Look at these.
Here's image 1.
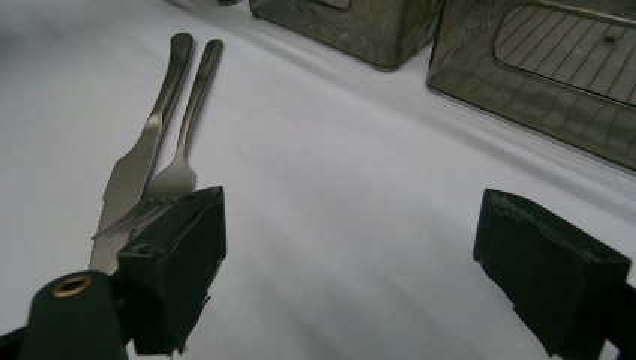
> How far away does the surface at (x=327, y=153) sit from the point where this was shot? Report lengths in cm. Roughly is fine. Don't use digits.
seventeen centimetres
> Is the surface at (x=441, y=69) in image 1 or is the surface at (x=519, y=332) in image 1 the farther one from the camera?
the surface at (x=441, y=69) in image 1
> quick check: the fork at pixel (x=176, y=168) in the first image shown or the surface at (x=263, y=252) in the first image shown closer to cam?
the surface at (x=263, y=252) in the first image shown
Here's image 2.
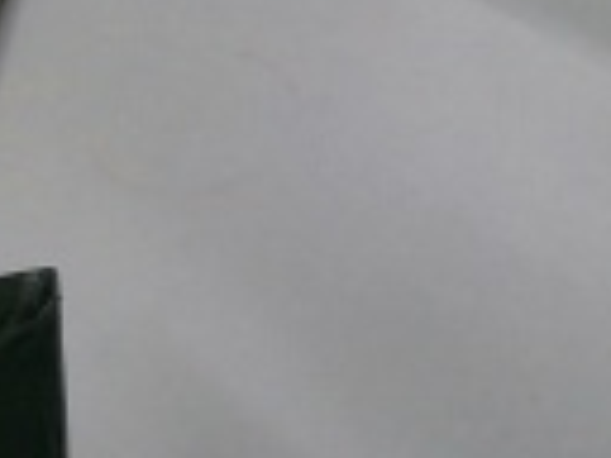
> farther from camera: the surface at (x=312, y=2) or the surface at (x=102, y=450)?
the surface at (x=312, y=2)
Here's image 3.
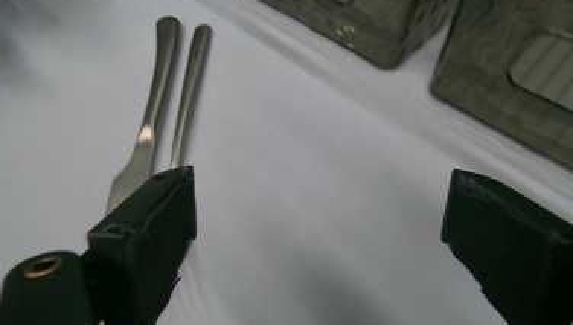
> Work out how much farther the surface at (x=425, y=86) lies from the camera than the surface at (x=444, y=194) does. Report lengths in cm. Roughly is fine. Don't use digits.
four centimetres
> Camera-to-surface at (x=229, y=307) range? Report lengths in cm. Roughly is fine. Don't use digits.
fourteen centimetres
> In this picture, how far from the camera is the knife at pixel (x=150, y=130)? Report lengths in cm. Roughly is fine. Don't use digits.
nineteen centimetres
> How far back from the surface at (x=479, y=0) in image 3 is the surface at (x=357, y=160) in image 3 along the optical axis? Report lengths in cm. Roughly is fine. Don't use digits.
three centimetres
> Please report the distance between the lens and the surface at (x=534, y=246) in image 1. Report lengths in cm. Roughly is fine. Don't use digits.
seven centimetres
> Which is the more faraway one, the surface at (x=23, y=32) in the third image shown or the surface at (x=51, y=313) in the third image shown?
the surface at (x=23, y=32) in the third image shown
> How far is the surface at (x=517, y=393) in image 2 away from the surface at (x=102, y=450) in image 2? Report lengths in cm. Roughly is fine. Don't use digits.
six centimetres
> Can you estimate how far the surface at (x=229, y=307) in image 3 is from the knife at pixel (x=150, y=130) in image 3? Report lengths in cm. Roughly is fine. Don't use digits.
eleven centimetres
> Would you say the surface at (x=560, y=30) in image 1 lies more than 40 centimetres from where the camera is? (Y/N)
N
